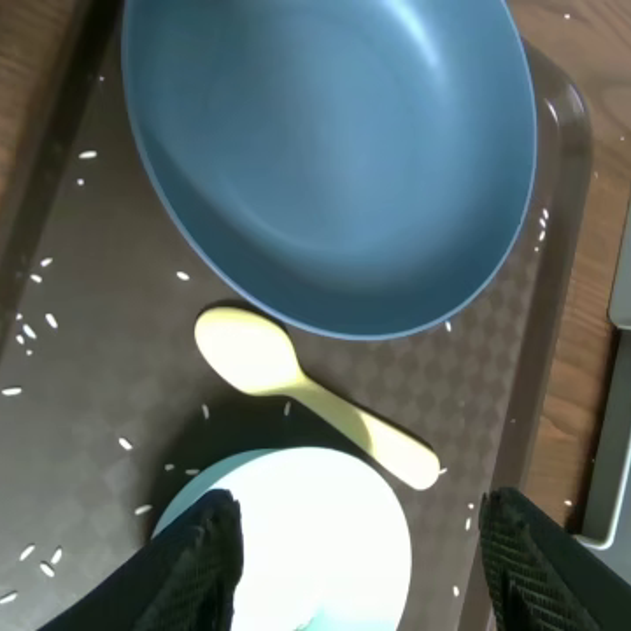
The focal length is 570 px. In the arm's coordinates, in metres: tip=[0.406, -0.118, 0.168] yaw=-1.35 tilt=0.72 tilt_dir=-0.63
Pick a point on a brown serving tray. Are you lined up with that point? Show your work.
Brown serving tray: pixel (113, 375)
Going straight down, the gripper lands at: (130, 391)
Offset right in the image ≈ -0.007 m
Offset up in the image ≈ 0.007 m
Image right, in the arm's axes = (cos(yaw), sin(yaw)) = (cos(-1.35), sin(-1.35)) = (0.219, -0.976)
Image up, in the arm's axes = (-sin(yaw), cos(yaw)) = (0.976, 0.219)
Move = offset right × image right + offset up × image up = -0.007 × (0.219, -0.976) + 0.007 × (0.976, 0.219) = (0.005, 0.008) m
New position = tip + move = (0.406, -0.118) + (0.005, 0.008) = (0.411, -0.110) m
Distance to move = √(0.005² + 0.008²) = 0.009 m
Lined up (within 0.02 m)? 0.009 < 0.02, so yes
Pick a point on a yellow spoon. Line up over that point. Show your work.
Yellow spoon: pixel (244, 344)
Going straight down, the gripper lands at: (130, 391)
Offset right in the image ≈ 0.047 m
Offset up in the image ≈ 0.019 m
Image right, in the arm's axes = (cos(yaw), sin(yaw)) = (cos(-1.35), sin(-1.35)) = (0.219, -0.976)
Image up, in the arm's axes = (-sin(yaw), cos(yaw)) = (0.976, 0.219)
Move = offset right × image right + offset up × image up = 0.047 × (0.219, -0.976) + 0.019 × (0.976, 0.219) = (0.029, -0.042) m
New position = tip + move = (0.406, -0.118) + (0.029, -0.042) = (0.435, -0.160) m
Distance to move = √(0.029² + (-0.042)²) = 0.051 m
Lined up before moving (within 0.02 m)? 0.051 ≥ 0.02, so no
